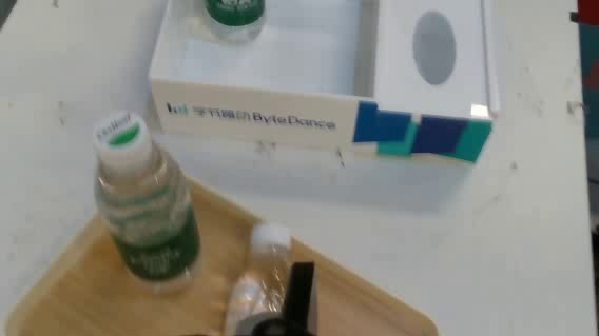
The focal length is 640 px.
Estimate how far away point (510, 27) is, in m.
0.705
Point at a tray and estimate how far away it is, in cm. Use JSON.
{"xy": [90, 329], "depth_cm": 50.3}
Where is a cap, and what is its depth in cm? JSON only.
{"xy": [122, 141], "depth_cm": 37.4}
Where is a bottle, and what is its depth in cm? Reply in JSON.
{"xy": [143, 202], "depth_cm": 40.8}
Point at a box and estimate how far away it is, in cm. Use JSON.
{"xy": [371, 60], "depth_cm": 61.8}
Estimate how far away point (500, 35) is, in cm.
69.8
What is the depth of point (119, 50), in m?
0.650
